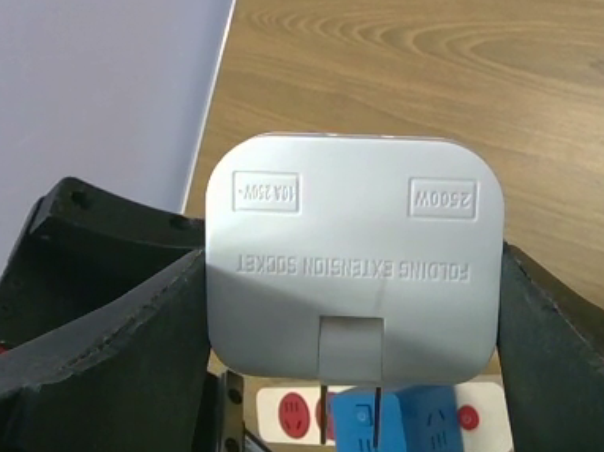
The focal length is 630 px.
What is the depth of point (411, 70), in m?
0.500
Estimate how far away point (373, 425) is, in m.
0.382
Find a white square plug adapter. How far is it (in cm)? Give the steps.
Location: (354, 247)
Edges: (205, 255), (499, 264)
Span in pixels = √((499 - 205)² + (264 - 255)²) = 294 px
True span ≈ 6.2 cm
Distance from the camera = focal length × true span / span in pixels = 630 × 6.2 / 294 = 13.3 cm
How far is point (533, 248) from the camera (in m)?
0.421
